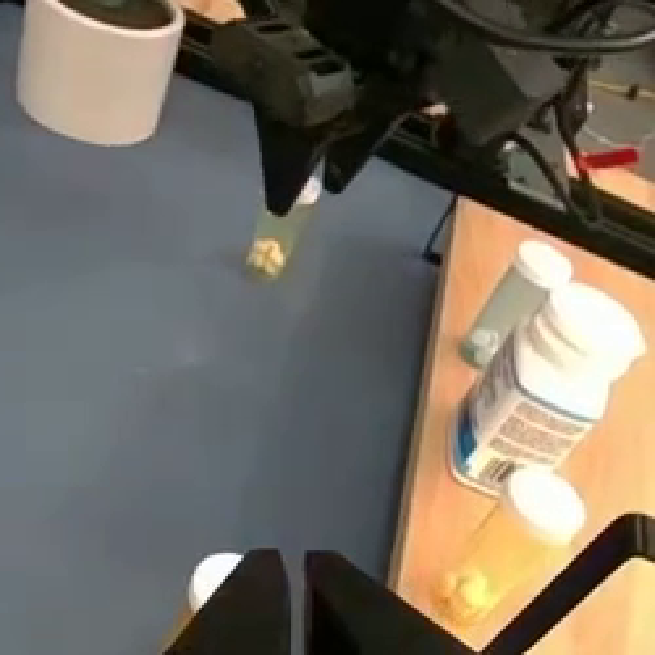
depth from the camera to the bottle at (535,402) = 321mm.
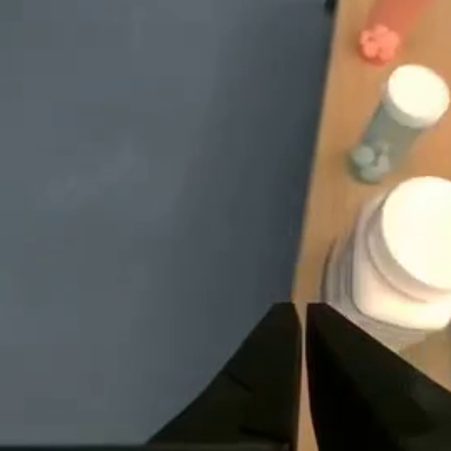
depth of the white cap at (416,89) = 217mm.
